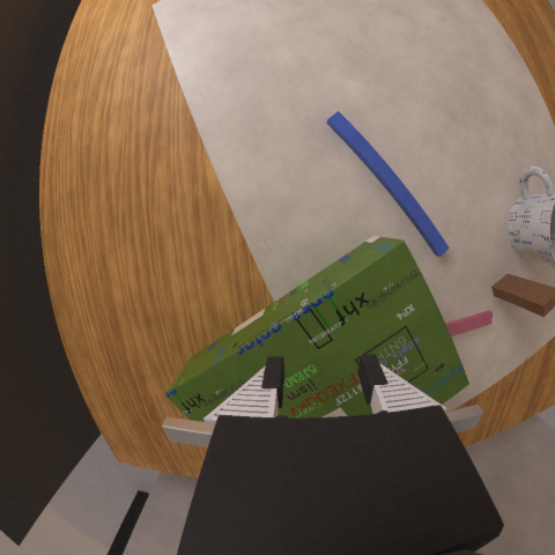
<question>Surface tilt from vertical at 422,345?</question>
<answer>Approx. 90 deg.</answer>
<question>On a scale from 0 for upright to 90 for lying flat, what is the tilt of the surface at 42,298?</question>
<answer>Approx. 0 deg.</answer>
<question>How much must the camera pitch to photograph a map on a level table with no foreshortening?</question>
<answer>Approx. 12 deg.</answer>
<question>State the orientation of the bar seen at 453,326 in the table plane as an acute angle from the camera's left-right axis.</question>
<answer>Approx. 10 deg.</answer>
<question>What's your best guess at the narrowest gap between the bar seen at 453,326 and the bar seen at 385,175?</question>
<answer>Approx. 7.5 centimeters.</answer>
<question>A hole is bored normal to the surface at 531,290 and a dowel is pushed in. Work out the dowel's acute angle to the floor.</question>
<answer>Approx. 0 deg.</answer>
